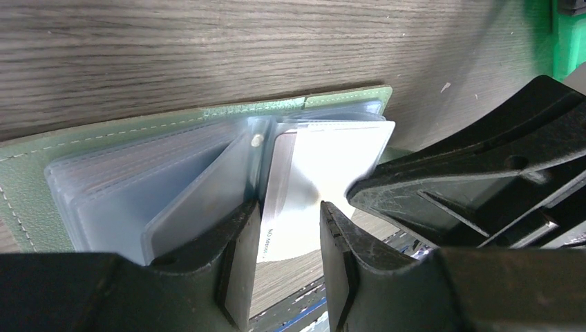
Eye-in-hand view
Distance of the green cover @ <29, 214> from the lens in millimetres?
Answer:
~89 mm
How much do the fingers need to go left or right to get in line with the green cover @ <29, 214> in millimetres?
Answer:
77 mm left
